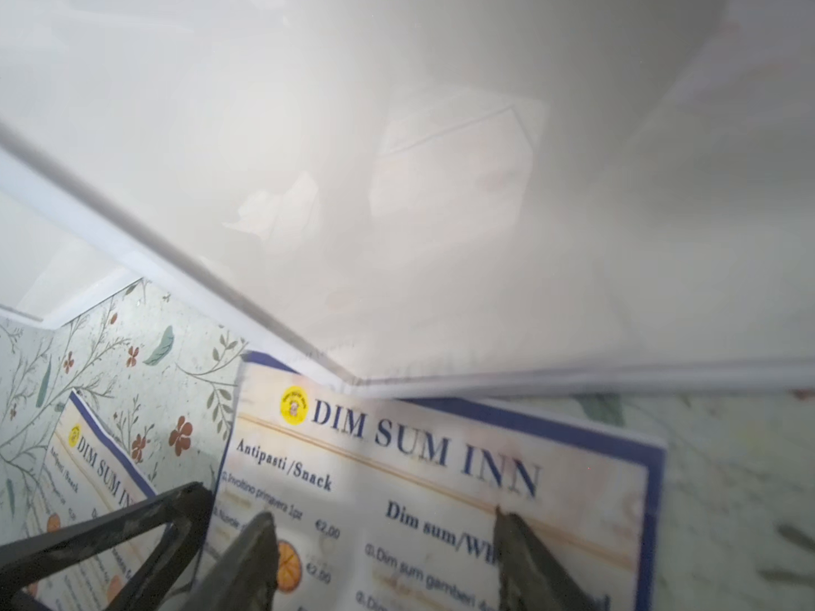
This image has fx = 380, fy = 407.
Q: Quick one: lateral offset from the jaws to the curled menu at (383,483)? (in millimeters)
A: left 3 millimeters
Q: From the fingertips, how far forward (along the gripper axis) is the curled menu at (383,483)? (in millimeters)
A: roughly 21 millimeters
